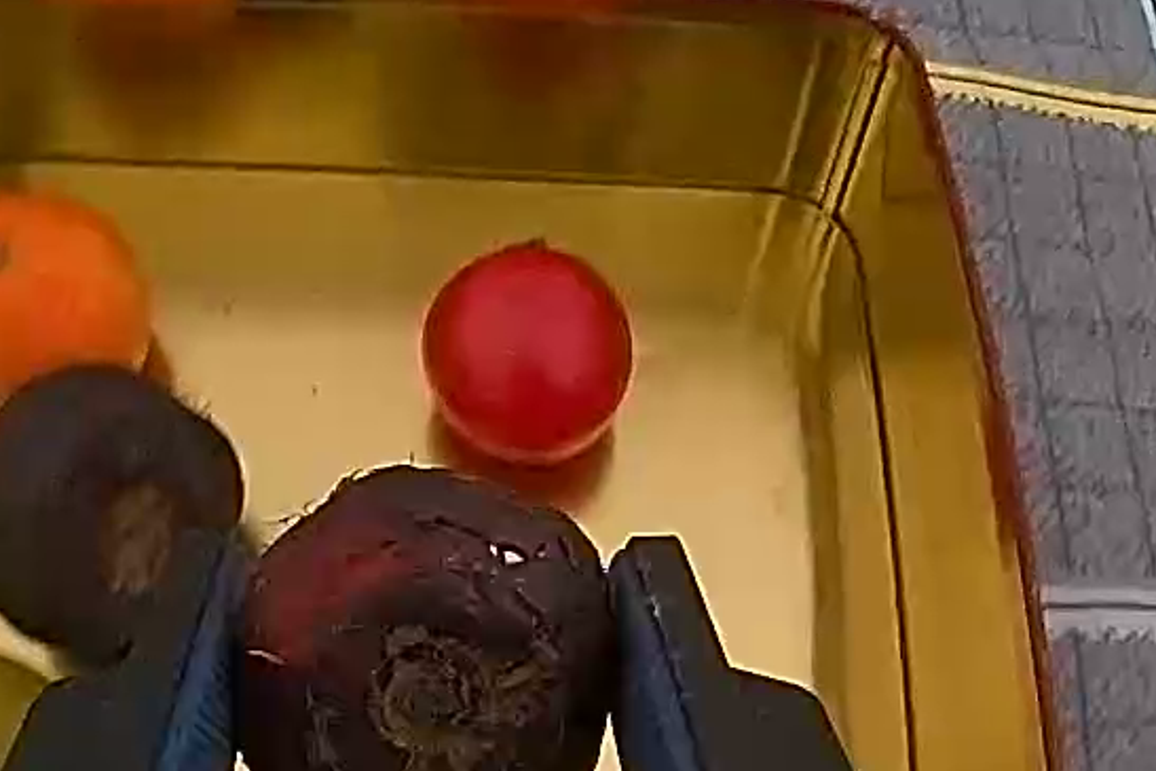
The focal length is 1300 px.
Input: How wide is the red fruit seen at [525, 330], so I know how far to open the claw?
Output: 1.2 inches.
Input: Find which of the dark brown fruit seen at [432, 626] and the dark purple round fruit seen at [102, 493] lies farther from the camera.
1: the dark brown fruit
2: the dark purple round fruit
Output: 2: the dark purple round fruit
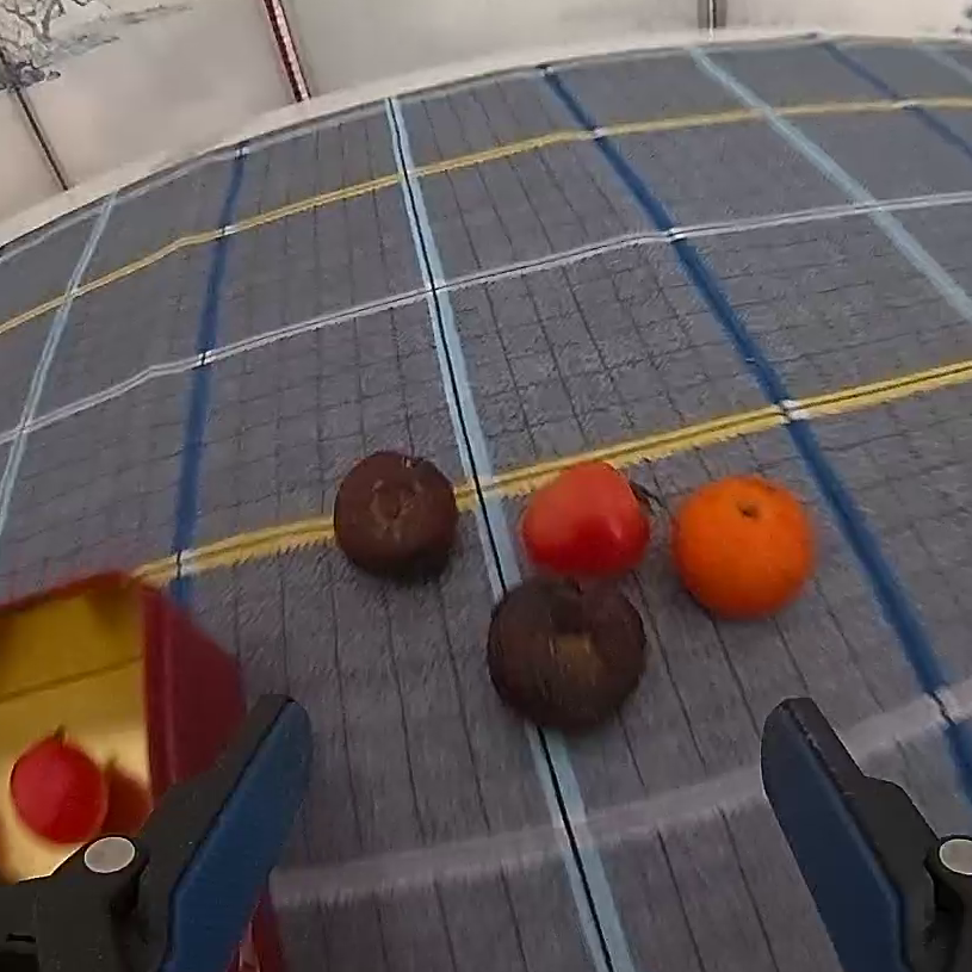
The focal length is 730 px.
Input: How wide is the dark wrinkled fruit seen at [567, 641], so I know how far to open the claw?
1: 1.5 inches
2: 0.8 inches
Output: 1: 1.5 inches
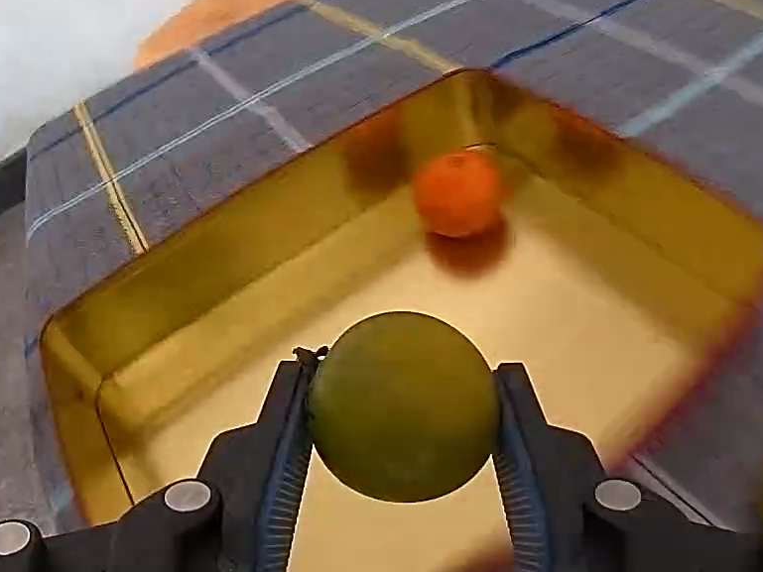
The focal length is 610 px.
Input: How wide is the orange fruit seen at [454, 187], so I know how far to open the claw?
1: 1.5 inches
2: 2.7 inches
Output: 1: 1.5 inches
